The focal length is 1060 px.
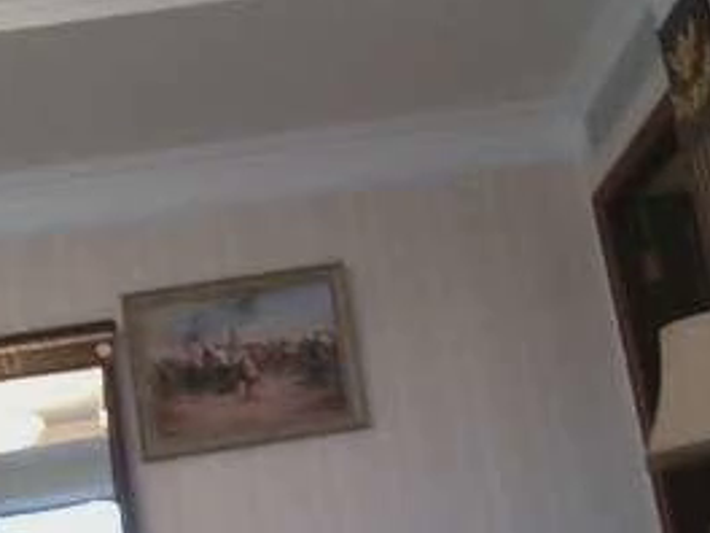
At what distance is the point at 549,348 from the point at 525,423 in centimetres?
28.5

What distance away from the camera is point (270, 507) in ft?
11.49

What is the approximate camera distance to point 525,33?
3490 mm

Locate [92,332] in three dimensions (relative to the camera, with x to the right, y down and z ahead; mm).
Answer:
(-902, 230, 3598)

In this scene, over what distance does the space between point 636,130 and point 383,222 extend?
92.8cm

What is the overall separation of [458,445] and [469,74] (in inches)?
49.58

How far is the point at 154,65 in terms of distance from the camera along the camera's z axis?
3.27m

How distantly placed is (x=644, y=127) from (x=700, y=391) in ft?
3.88

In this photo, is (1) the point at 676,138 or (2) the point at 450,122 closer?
(1) the point at 676,138

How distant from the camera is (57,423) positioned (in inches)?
138.84

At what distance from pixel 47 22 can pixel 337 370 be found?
147.5cm

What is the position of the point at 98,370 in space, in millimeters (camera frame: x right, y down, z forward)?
(-884, 359, 3588)

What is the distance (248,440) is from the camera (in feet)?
11.70

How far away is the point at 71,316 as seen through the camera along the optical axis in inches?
144.40

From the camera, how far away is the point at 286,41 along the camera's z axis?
3.28m

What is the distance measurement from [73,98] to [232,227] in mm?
742

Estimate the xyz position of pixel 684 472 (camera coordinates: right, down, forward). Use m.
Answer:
(1.086, 0.682, 3.459)

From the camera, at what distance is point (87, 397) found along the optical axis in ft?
11.68

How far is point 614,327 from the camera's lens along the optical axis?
376.7cm

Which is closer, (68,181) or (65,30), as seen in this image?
(65,30)

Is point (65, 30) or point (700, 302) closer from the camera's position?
point (65, 30)
